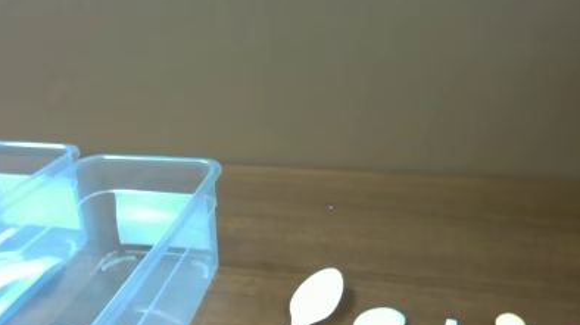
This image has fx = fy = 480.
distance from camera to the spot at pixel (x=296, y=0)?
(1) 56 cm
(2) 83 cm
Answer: (1)
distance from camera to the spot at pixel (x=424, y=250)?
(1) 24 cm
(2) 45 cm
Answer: (2)
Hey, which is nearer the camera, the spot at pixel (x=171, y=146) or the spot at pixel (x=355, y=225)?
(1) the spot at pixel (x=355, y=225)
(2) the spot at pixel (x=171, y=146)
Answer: (1)
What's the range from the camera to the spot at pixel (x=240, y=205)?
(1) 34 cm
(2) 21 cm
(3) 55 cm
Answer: (3)
